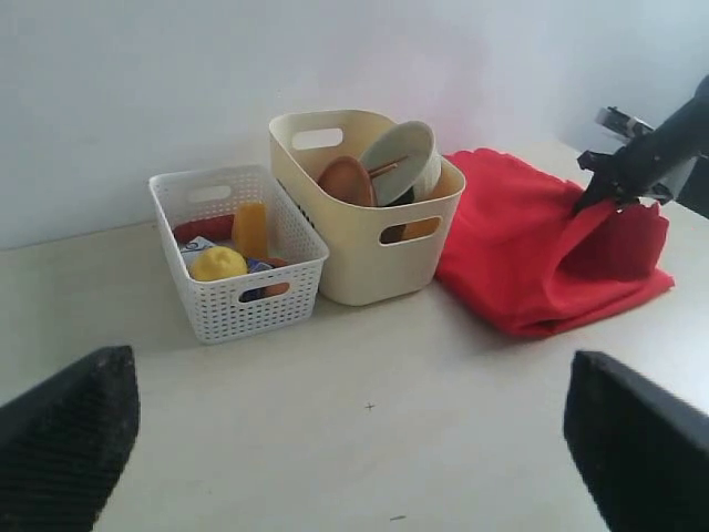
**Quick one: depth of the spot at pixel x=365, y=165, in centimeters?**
68.1

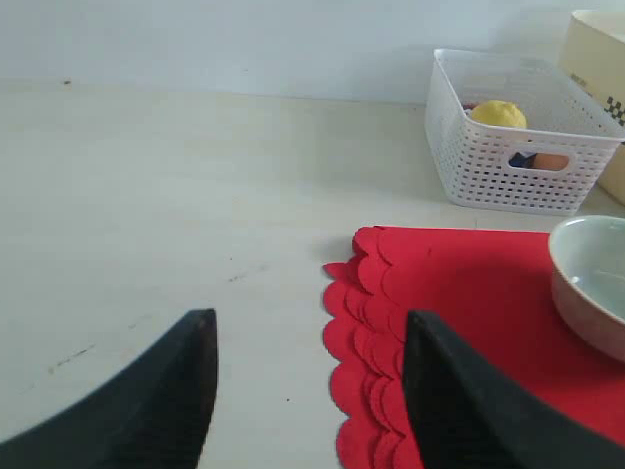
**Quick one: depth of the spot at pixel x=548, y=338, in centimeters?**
35.5

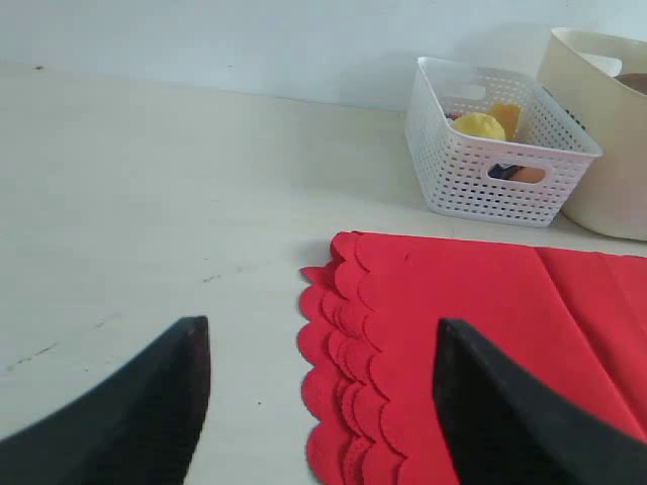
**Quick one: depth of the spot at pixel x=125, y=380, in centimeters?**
8.6

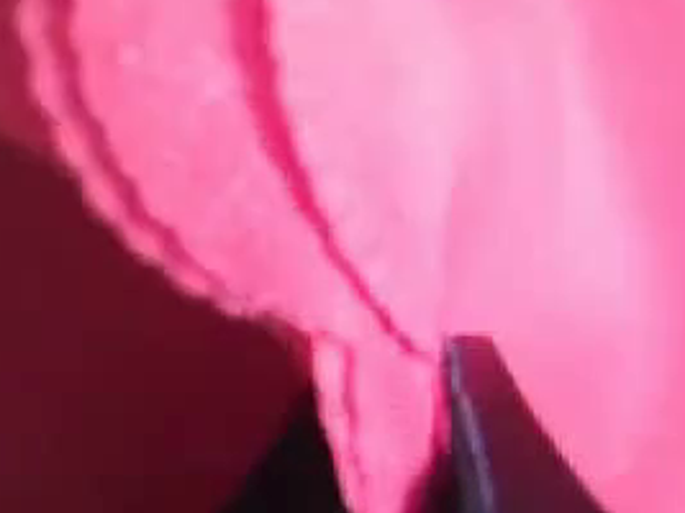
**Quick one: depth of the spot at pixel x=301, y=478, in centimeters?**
9.1

